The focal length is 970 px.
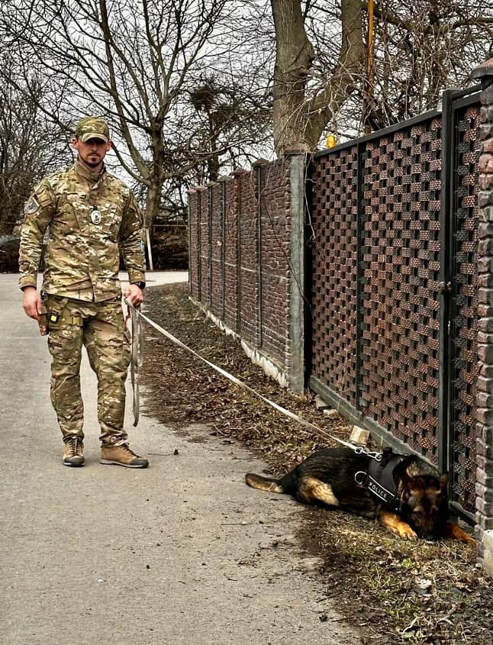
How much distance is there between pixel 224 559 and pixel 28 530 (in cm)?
113

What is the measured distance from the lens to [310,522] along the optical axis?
17.1 feet

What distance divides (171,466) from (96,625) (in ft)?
9.00

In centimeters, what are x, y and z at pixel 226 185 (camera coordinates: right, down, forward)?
(-29, -200, 1407)

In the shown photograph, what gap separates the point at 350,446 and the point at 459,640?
2.28m

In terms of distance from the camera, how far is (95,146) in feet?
21.0

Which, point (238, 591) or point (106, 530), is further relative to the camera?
point (106, 530)

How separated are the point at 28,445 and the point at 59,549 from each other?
2509mm

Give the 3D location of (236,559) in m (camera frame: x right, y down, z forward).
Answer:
(-0.05, 1.13, 4.62)

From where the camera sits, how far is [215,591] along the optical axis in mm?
4215

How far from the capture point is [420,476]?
485 centimetres

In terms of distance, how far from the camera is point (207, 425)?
8.06 m

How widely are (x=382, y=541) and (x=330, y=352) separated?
12.0 feet

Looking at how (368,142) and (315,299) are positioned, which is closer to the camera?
(368,142)

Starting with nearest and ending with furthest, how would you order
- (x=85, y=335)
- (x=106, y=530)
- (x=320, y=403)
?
(x=106, y=530) → (x=85, y=335) → (x=320, y=403)

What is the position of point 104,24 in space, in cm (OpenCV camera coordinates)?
(-421, -880, 2866)

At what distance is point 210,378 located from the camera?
409 inches

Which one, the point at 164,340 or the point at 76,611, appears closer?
the point at 76,611

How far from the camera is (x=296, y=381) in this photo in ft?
30.0

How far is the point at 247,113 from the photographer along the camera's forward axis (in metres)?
18.2

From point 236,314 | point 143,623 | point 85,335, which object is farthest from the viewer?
point 236,314

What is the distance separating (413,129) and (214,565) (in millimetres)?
2958

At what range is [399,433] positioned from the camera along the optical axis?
6.27 meters
